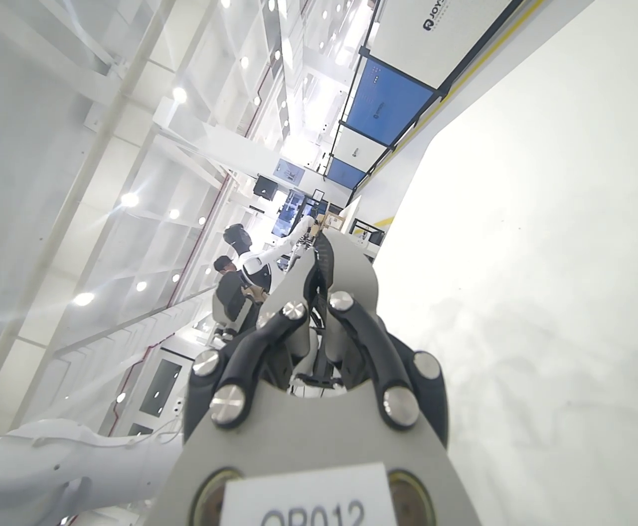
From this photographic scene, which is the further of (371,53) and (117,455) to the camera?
(371,53)

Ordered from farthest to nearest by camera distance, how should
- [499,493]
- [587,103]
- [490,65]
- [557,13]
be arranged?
[490,65]
[557,13]
[587,103]
[499,493]

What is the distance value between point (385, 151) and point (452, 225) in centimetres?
436.2

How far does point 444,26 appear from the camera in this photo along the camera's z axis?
6.746 ft

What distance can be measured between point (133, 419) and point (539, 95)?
7.751 m

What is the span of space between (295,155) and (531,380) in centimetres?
686.0

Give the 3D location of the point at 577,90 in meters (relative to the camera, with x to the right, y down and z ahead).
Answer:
(0.272, -0.172, 0.241)

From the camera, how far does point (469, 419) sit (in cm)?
20.3

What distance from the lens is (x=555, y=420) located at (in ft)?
0.493

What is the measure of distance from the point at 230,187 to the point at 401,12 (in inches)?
209.87

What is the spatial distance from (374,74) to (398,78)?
0.974ft

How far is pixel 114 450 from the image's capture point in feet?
1.243

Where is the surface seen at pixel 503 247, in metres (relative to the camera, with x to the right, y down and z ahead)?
(0.199, -0.003, 0.250)

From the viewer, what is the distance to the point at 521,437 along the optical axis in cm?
16.3

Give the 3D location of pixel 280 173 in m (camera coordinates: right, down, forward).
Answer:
(-0.873, -1.604, 4.665)

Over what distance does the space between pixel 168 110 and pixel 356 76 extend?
3.286 metres

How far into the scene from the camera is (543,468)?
145 millimetres

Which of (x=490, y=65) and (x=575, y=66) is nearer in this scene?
(x=575, y=66)

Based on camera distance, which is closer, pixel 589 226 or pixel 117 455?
pixel 589 226

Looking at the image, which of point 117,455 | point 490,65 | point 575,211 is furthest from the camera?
point 490,65

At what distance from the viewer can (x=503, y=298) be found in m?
0.224

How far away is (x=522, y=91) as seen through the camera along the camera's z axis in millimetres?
334

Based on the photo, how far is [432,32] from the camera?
6.999ft
